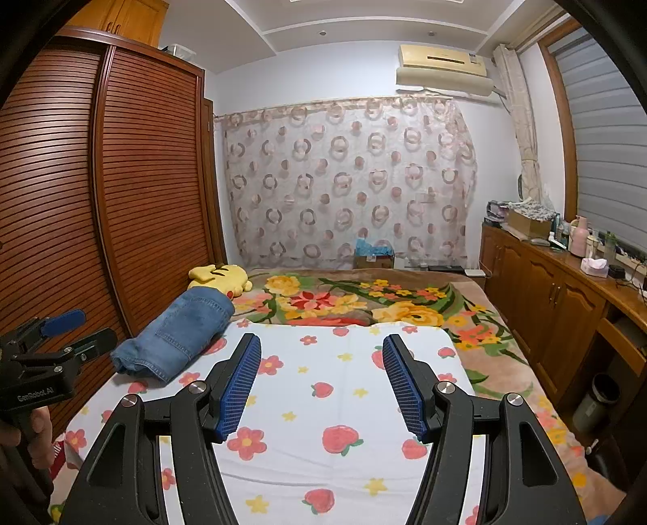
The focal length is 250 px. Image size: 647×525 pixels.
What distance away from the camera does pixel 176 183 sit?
3.488 feet

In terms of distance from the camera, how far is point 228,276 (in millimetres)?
1334

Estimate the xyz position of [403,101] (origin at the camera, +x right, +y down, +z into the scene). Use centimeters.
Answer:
(71.3, -150.7, 172.6)

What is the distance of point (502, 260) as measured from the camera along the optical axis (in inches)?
66.65

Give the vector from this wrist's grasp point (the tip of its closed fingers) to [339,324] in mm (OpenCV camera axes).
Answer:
(86, 169, 992)

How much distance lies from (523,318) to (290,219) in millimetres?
2094

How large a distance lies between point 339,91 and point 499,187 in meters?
1.67

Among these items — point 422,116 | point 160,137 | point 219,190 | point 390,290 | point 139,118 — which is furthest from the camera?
point 219,190

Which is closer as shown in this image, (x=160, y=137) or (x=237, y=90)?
(x=160, y=137)

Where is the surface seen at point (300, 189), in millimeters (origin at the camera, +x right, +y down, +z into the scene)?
(-170, -775, 2167)

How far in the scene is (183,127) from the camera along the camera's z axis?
1030 mm

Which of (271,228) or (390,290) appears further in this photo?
(271,228)

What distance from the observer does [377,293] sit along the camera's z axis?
1.39m

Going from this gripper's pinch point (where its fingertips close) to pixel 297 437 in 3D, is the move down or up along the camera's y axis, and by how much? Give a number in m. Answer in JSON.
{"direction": "down", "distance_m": 0.209}

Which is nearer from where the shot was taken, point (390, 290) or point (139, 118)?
point (139, 118)

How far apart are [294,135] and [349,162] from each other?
549 mm

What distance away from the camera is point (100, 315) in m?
0.67

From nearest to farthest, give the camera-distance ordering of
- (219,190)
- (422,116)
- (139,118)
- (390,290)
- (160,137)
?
1. (139,118)
2. (160,137)
3. (390,290)
4. (422,116)
5. (219,190)

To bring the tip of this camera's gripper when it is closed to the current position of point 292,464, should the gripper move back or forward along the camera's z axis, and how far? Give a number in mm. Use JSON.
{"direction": "forward", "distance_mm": 161}

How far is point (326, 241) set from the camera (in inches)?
90.93

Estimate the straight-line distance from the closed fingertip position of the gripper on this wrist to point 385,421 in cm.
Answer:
31.7

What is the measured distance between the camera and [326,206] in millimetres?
2196

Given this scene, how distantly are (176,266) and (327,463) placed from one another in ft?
3.66

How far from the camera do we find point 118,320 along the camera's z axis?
2.486ft

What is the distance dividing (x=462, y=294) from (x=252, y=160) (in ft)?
6.60

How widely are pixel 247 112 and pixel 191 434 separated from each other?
2.55 metres

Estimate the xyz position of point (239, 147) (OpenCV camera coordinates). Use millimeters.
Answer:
(-740, -1207, 2085)
